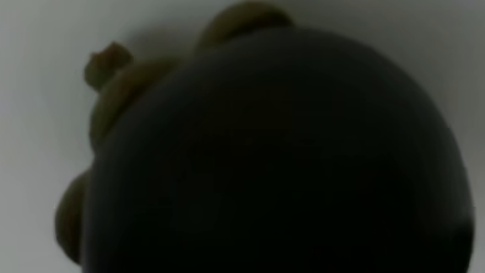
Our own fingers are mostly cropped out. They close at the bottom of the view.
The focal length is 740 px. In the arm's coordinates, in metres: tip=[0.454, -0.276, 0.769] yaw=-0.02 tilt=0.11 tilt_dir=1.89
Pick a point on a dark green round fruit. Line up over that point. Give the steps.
Dark green round fruit: at (275, 193)
Where the gripper would land: (242, 264)
Gap right in the image ≈ 0.005 m
Gap up in the image ≈ 0.016 m
Image right, in the arm's axes = (cos(yaw), sin(yaw)) = (cos(-0.02), sin(-0.02)) = (1.000, -0.020)
Image up, in the arm's axes = (-sin(yaw), cos(yaw)) = (0.020, 1.000)
Move = gap right · image right + gap up · image up = 0.005 · (1.000, -0.020) + 0.016 · (0.020, 1.000) = (0.005, 0.016) m
New position = tip + move = (0.454, -0.276) + (0.005, 0.016) = (0.459, -0.260) m
Distance to move = √(0.005² + 0.016²) = 0.017 m
Already lined up (within 0.02 m)? 0.017 < 0.02, so yes
